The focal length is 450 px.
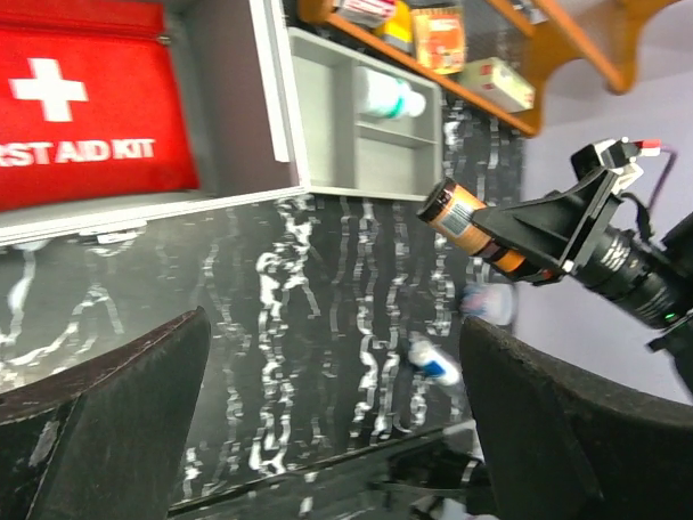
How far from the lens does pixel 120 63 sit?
11.49 inches

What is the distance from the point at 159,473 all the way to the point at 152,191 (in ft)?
0.84

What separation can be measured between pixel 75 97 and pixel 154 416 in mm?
246

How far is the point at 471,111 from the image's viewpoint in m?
0.67

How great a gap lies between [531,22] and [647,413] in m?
0.86

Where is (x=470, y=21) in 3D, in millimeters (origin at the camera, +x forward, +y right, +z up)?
(660, 181, 350)

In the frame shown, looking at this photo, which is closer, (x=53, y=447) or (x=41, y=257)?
(x=53, y=447)

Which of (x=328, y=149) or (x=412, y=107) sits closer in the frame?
(x=328, y=149)

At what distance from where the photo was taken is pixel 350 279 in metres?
0.50

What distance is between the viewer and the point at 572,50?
2.371ft

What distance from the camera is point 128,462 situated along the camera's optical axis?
0.301 feet

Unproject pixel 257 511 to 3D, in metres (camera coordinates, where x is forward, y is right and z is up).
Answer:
(0.415, -0.085, -0.239)

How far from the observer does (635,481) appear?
61 millimetres

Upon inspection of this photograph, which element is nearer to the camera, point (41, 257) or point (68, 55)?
point (68, 55)

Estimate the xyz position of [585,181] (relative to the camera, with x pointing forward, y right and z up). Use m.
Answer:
(0.381, 0.202, 0.066)

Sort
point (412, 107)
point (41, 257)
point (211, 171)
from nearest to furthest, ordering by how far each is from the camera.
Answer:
point (41, 257) < point (211, 171) < point (412, 107)

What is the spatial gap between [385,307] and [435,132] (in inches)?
8.70

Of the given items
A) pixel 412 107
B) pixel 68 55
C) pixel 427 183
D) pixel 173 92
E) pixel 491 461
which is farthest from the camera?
pixel 427 183

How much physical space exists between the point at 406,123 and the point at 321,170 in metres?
0.16

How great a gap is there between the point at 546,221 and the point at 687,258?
0.12 meters

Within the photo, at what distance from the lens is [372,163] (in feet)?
1.69

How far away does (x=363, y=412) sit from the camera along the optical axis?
515 millimetres

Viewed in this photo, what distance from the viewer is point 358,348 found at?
507 millimetres
